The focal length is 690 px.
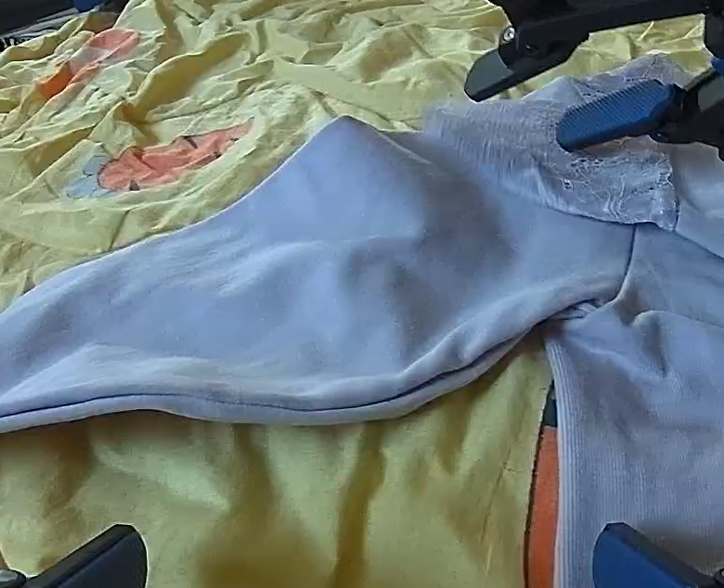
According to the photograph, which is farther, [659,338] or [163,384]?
[659,338]

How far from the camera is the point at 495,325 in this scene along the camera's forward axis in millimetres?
191

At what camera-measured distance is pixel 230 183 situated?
0.933 feet

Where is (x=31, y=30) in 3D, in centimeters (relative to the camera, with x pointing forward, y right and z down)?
(71.6, -38.8, -32.0)

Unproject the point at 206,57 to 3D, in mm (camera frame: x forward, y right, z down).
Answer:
(422, -99, -153)

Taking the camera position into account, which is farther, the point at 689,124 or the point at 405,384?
the point at 689,124

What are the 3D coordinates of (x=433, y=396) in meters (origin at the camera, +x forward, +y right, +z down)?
(0.184, 0.019, 0.027)

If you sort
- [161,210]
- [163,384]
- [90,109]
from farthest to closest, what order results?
1. [90,109]
2. [161,210]
3. [163,384]

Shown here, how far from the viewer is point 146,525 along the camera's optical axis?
16.7cm

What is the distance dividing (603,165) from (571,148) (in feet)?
0.047

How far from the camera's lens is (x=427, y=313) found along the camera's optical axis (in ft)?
0.687

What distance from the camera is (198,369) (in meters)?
0.189

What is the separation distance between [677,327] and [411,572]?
0.354 ft

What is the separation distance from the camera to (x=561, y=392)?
178 mm

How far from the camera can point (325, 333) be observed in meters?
0.208

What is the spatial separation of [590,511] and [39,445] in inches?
6.16

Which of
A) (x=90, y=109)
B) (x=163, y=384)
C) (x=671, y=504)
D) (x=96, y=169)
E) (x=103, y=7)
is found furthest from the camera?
(x=103, y=7)

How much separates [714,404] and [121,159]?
11.35 inches

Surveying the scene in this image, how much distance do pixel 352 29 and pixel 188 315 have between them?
29.1cm

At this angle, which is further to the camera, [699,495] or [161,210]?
[161,210]

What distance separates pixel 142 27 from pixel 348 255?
1.196 ft

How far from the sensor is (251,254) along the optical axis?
0.240 meters

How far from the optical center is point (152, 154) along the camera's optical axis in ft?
1.106
